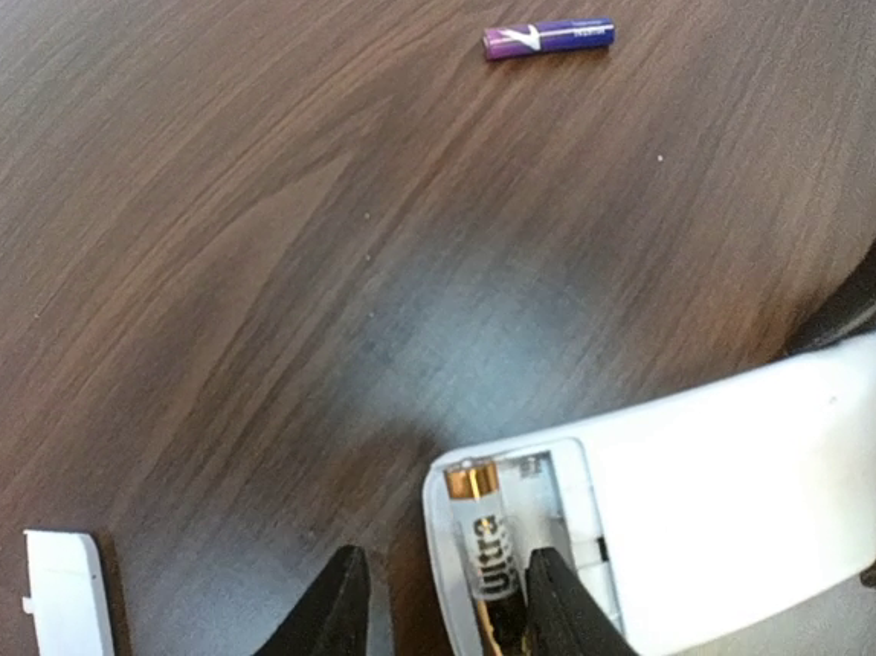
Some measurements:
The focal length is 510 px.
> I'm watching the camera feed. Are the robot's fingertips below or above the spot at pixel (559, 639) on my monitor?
above
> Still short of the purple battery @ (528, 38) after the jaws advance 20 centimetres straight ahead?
no
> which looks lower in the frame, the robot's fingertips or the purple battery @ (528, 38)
the robot's fingertips
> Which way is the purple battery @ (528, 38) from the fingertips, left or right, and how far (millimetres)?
right by 25 millimetres
